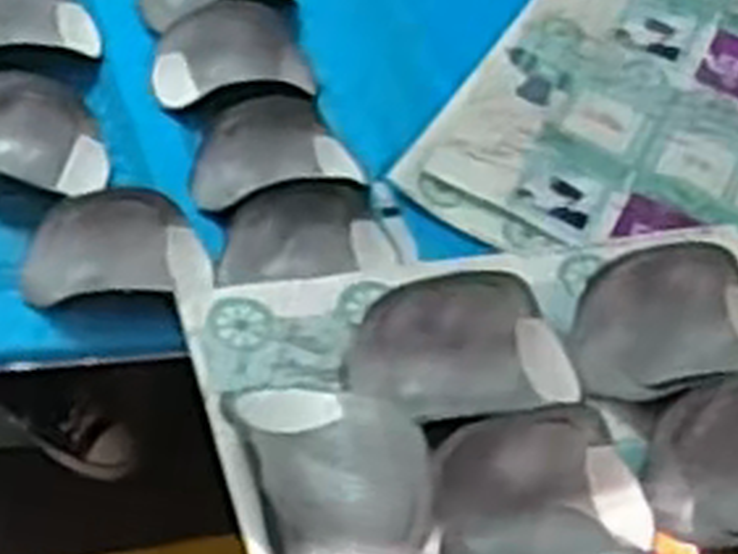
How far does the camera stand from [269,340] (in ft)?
2.898

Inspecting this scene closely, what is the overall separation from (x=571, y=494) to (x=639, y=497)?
46 mm

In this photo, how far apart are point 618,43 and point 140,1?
0.441 meters

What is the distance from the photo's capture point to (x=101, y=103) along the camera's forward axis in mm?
1230

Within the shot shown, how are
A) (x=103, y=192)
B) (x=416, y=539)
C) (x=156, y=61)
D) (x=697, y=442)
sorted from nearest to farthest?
1. (x=416, y=539)
2. (x=697, y=442)
3. (x=103, y=192)
4. (x=156, y=61)

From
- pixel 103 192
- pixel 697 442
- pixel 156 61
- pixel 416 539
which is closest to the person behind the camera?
pixel 416 539

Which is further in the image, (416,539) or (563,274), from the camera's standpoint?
(563,274)

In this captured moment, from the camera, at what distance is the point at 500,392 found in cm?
88.4

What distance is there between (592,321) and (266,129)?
0.388m

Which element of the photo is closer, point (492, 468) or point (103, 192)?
point (492, 468)

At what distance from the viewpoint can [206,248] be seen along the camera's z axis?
113.9cm

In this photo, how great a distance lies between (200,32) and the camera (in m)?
1.268

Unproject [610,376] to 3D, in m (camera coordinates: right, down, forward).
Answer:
(0.144, 0.060, 0.902)

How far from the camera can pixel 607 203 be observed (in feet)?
4.086

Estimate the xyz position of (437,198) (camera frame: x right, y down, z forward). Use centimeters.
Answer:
(5.5, -6.5, 122.3)

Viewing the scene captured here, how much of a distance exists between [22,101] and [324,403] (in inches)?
18.69

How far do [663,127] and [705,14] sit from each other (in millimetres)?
176

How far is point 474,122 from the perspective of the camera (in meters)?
1.267

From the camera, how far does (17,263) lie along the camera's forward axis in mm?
1099

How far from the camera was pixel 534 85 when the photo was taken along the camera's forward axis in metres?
1.324

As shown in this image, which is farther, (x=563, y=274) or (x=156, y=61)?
(x=156, y=61)

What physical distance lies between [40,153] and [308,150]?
21.7cm

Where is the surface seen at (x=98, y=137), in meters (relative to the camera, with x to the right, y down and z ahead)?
(-0.219, -0.113, 1.182)
